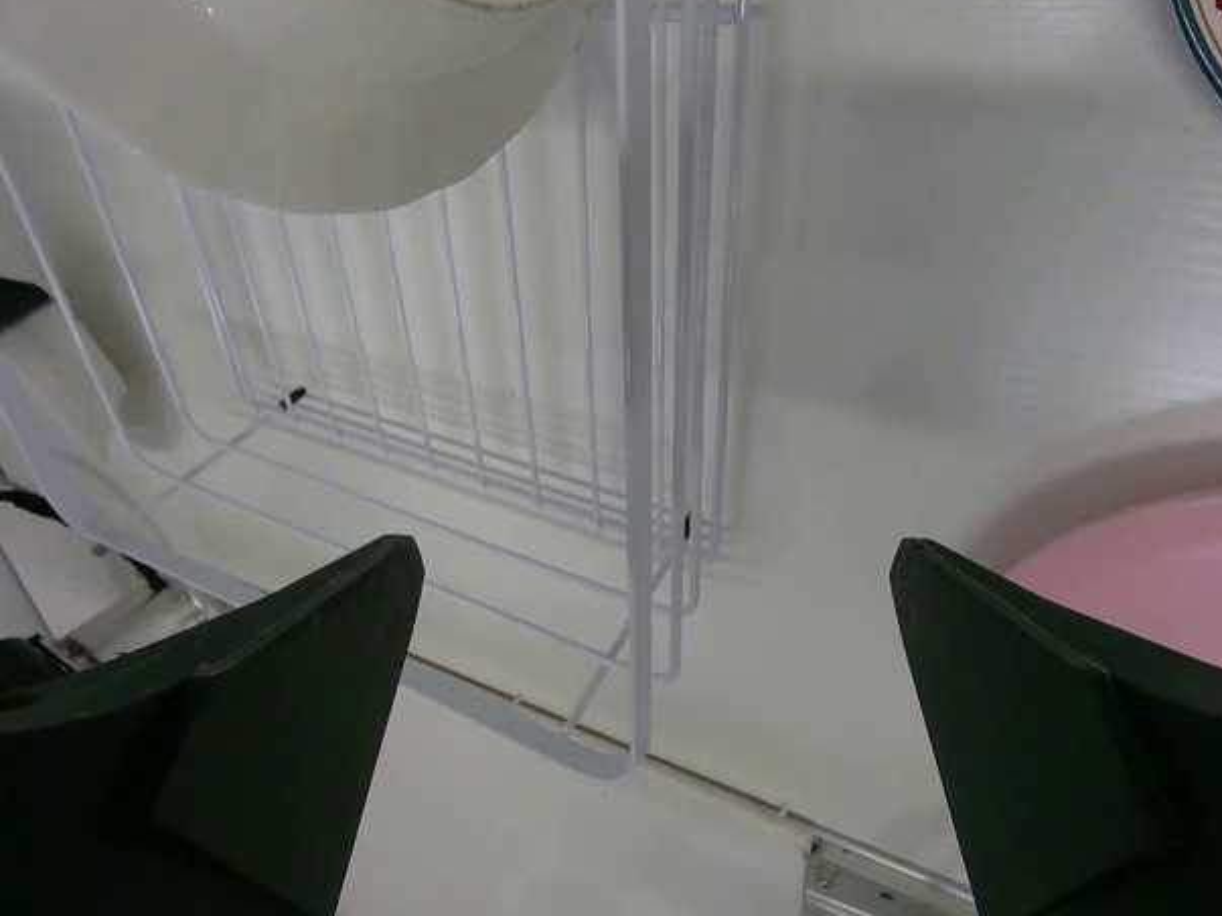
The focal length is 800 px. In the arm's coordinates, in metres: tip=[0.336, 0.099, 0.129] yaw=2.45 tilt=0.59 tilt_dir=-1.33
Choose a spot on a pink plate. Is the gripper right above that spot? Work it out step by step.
Pink plate: pixel (1190, 572)
Where the gripper would land: (859, 316)
Gap right in the image ≈ 0.111 m
Gap up in the image ≈ -0.064 m
Image right, in the arm's axes = (cos(yaw), sin(yaw)) = (cos(2.45), sin(2.45)) = (-0.770, 0.638)
Image up, in the arm's axes = (-sin(yaw), cos(yaw)) = (-0.638, -0.770)
Move = gap right · image right + gap up · image up = 0.111 · (-0.770, 0.638) + (-0.064) · (-0.638, -0.770) = (-0.045, 0.120) m
New position = tip + move = (0.336, 0.099) + (-0.045, 0.120) = (0.291, 0.219) m
Length of the move = √((-0.045)² + 0.120²) = 0.128 m
Lined up (within 0.02 m)? 0.128 ≥ 0.02, so no
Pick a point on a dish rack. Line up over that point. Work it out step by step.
Dish rack: pixel (483, 369)
Where the gripper would land: (859, 316)
Gap right in the image ≈ -0.161 m
Gap up in the image ≈ -0.053 m
Image right, in the arm's axes = (cos(yaw), sin(yaw)) = (cos(2.45), sin(2.45)) = (-0.770, 0.638)
Image up, in the arm's axes = (-sin(yaw), cos(yaw)) = (-0.638, -0.770)
Move = gap right · image right + gap up · image up = -0.161 · (-0.770, 0.638) + (-0.053) · (-0.638, -0.770) = (0.158, -0.062) m
New position = tip + move = (0.336, 0.099) + (0.158, -0.062) = (0.494, 0.037) m
Length of the move = √(0.158² + (-0.062)²) = 0.170 m
Lined up before moving (within 0.02 m)? 0.170 ≥ 0.02, so no
